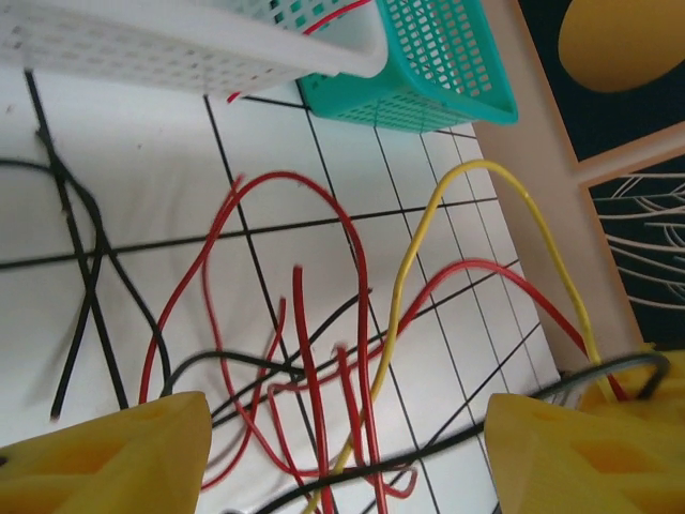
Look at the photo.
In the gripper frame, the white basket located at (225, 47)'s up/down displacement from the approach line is seven centimetres up.
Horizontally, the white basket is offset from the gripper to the left.
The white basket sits sixteen centimetres from the camera.
